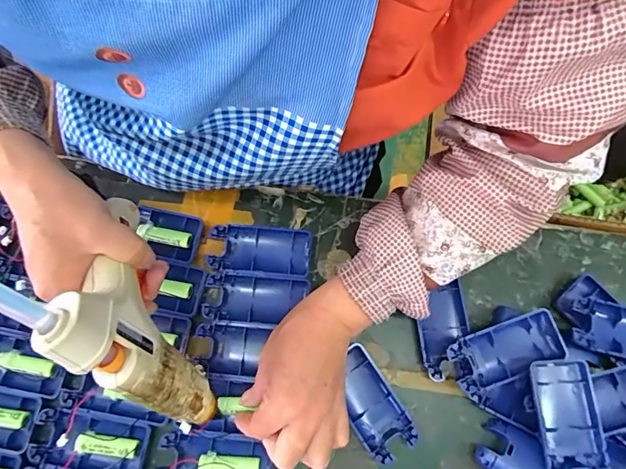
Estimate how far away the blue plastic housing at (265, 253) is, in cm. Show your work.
Edges: (210, 236), (311, 244)
Physical size: about 9.4 cm
Size in pixels = sqrt((311 - 210)^2 + (244 - 236)^2) = 101 px
Focal length: about 430 px
Distance from the camera = focal length * physical size / size in pixels = 430 * 9.4 / 101 = 40.0 cm
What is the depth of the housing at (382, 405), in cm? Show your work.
Edges: (349, 346), (414, 445)
Physical size: about 10.0 cm
Size in pixels = sqrt((414 - 349)^2 + (445 - 346)^2) = 118 px
Distance from the camera = focal length * physical size / size in pixels = 430 * 10.0 / 118 = 36.4 cm
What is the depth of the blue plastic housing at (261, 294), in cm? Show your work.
Edges: (204, 288), (304, 297)
Physical size: about 9.0 cm
Size in pixels = sqrt((304 - 204)^2 + (297 - 288)^2) = 100 px
Distance from the camera = focal length * physical size / size in pixels = 430 * 9.0 / 100 = 38.7 cm
